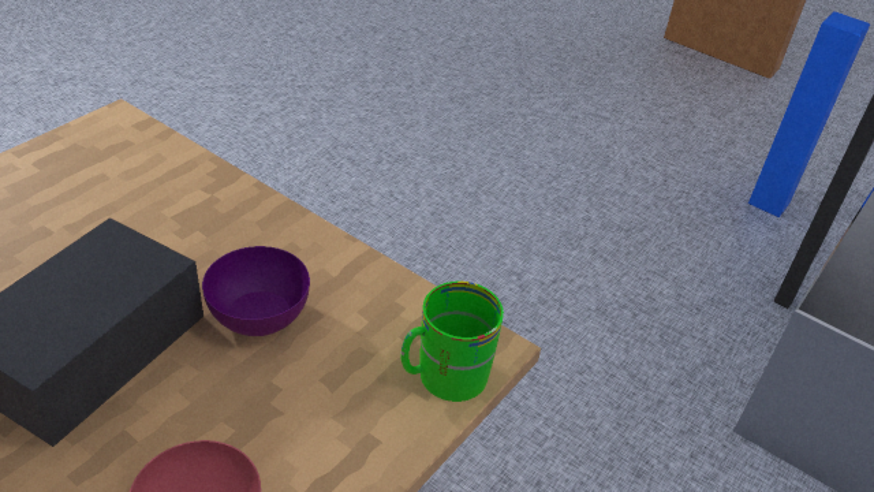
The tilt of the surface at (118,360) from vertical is 0°.
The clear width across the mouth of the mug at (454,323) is 91 millimeters.
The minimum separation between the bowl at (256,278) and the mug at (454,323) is 152 millimeters.
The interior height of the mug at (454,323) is 115 millimeters.
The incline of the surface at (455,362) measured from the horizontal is 88°.
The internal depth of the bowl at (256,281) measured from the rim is 59 millimeters.
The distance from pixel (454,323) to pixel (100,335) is 424 millimeters.
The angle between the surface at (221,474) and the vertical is 59°.
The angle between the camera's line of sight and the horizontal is 41°.
